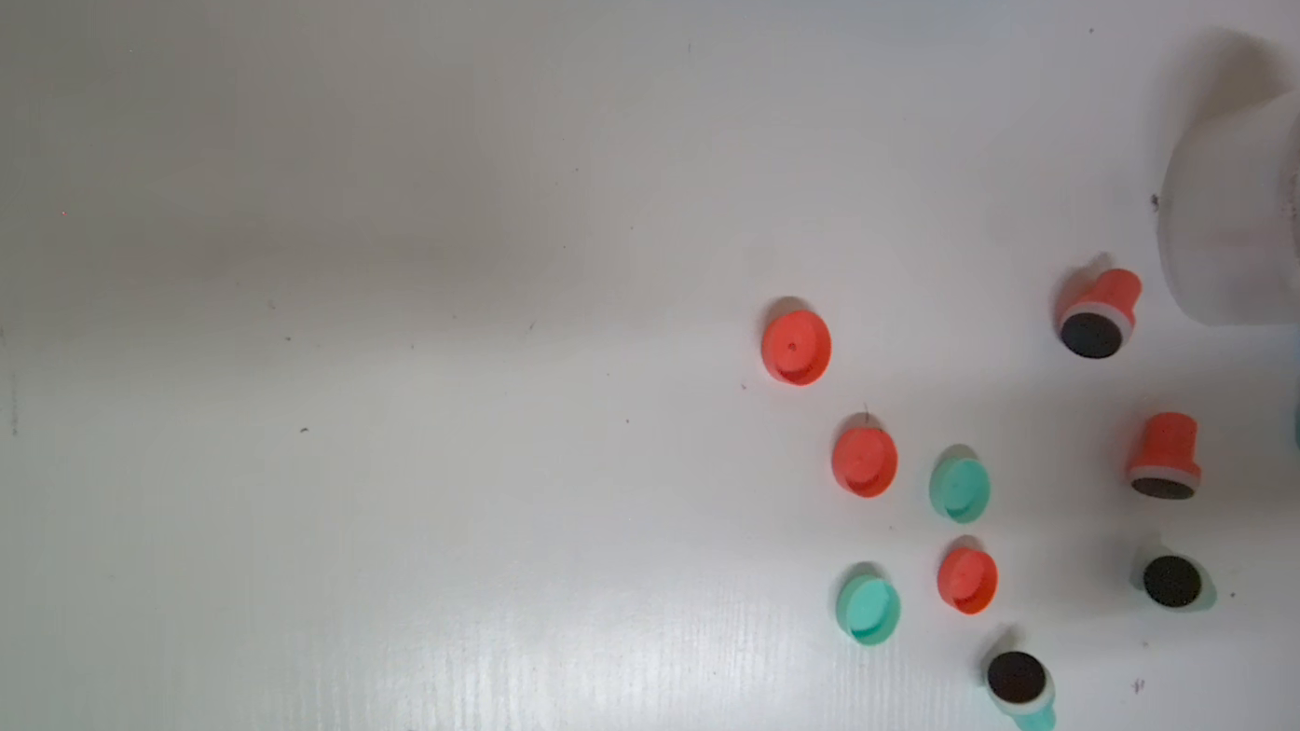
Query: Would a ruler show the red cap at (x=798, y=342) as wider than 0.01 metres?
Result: Yes.
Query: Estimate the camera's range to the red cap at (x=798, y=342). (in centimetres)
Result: 23.9
